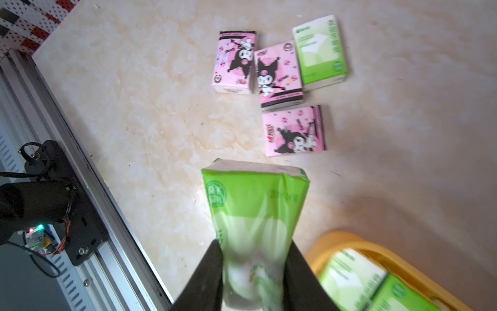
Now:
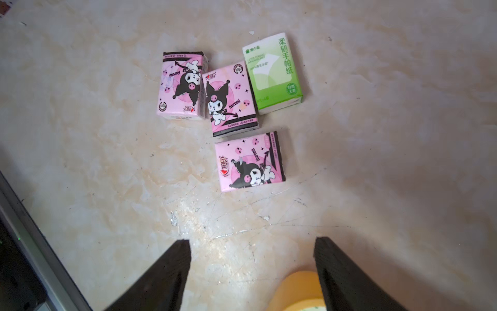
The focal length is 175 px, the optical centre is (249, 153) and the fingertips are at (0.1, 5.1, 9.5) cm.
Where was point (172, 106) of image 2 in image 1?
[226, 79]
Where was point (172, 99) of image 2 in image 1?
[227, 72]
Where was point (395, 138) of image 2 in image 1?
[436, 119]
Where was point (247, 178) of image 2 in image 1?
[290, 145]
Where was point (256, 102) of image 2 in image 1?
[303, 78]
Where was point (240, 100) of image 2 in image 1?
[288, 75]
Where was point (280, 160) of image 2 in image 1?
[323, 130]
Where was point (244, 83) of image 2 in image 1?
[292, 59]
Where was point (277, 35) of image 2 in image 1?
[327, 17]
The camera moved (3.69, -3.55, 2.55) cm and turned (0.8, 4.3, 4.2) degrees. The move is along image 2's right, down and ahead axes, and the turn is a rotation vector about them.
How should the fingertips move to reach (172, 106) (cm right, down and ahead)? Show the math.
In image 1: (226, 79)
Lens distortion: small
With the camera's turn undone = (226, 79) rotated by (-0.8, -4.3, -4.2) degrees = (207, 83)
Shift in x = 207 − 172 = 35 px
Pixels from centre = 207 − 249 = -42 px
Depth = (focal length × move right − pixels from centre × move ahead) ÷ shift = (175 × 3.69 − (-42) × 2.55) ÷ 35 = (645.75 − (-107.1)) ÷ 35 = 752.85 ÷ 35 = 21.5 cm
Right of the camera ≈ -9.5 cm
Down from the camera ≈ -5.4 cm
From the fingertips = (right, down, depth) − fingertips = (-9.5, -5.4, 21.5) − (0.1, 5.1, 9.5) = (-9.6, -10.5, 12.0) cm
Would the fingertips close on that exact spot? no
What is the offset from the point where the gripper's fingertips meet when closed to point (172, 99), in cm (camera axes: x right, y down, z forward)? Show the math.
In image 1: (227, 72)
Lens distortion: small
With the camera's turn undone = (227, 72) rotated by (-0.8, -4.3, -4.2) degrees = (208, 76)
Shift in x = 208 − 172 = 36 px
Pixels from centre = 208 − 249 = -41 px
Depth = (focal length × move right − pixels from centre × move ahead) ÷ shift = (175 × 3.69 − (-41) × 2.55) ÷ 36 = (645.75 − (-104.55)) ÷ 36 = 750.3 ÷ 36 = 20.8 cm
Right of the camera ≈ -9.2 cm
Down from the camera ≈ -6.1 cm
From the fingertips = (right, down, depth) − fingertips = (-9.2, -6.1, 20.8) − (0.1, 5.1, 9.5) = (-9.3, -11.2, 11.3) cm
Would the fingertips close on that exact spot? no
